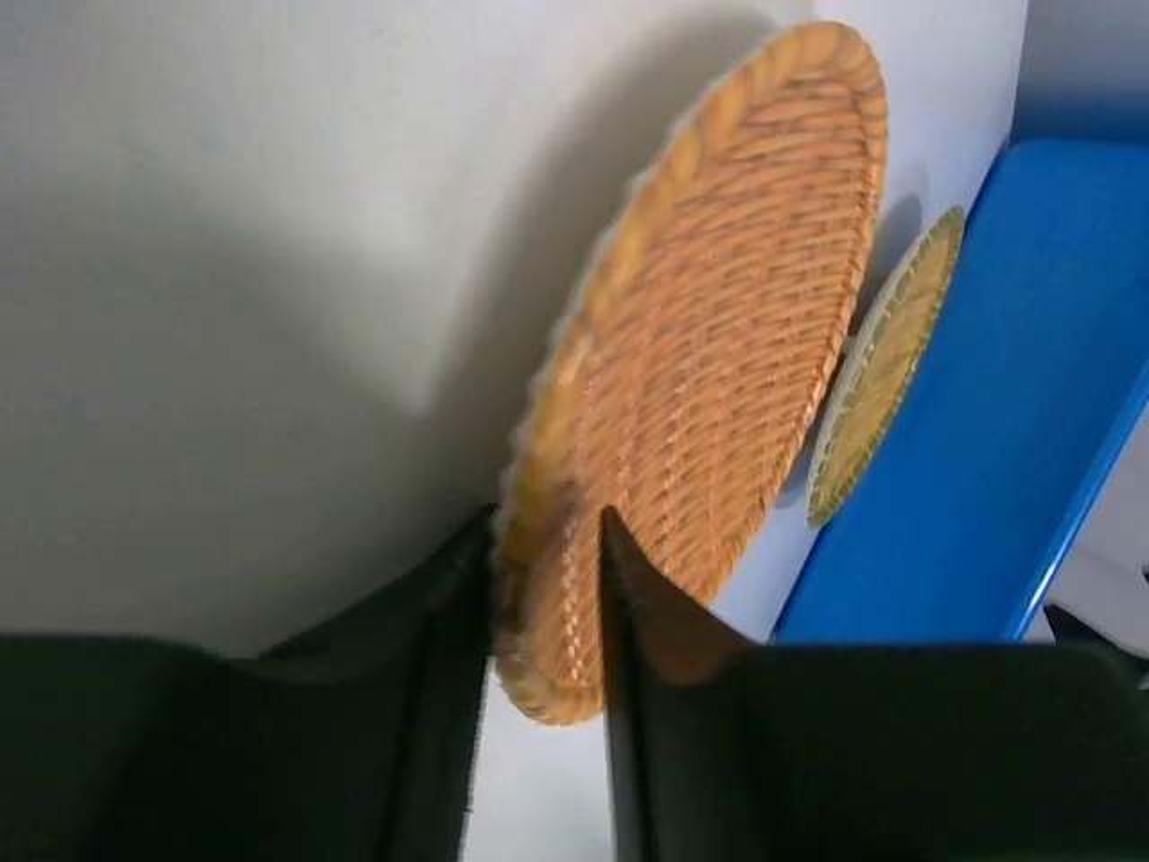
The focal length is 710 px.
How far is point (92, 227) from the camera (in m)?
0.068
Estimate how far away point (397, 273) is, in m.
0.102
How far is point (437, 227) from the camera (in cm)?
10.4
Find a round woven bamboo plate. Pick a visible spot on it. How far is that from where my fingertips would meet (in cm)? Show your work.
Where the fingertips would meet: pixel (545, 516), depth: about 14.9 cm
Round woven bamboo plate: pixel (679, 387), depth: about 18.6 cm
Forward = object depth - fingertip depth = 18.6 - 14.9 = 3.7 cm
Right of the fingertips: about 3.4 cm
Down from the fingertips: about -3.0 cm
Straight-line distance = sqrt(forward^2 + right^2 + down^2) = sqrt(3.7^2 + 3.4^2 + (-3.0)^2) = 5.9 cm
